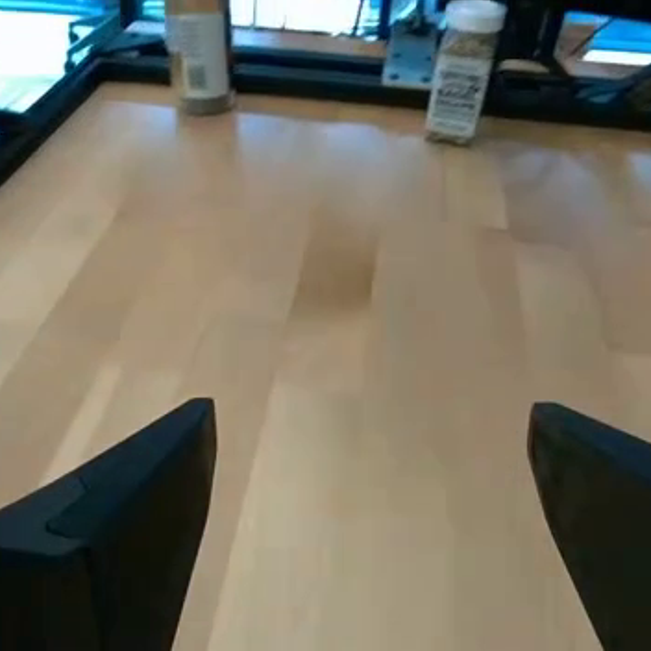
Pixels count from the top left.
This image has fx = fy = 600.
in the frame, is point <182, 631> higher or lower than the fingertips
lower
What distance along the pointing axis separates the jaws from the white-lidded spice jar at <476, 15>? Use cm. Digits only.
41.4
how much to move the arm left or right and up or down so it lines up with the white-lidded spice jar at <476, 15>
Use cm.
right 12.1, up 12.2
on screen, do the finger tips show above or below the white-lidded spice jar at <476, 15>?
below
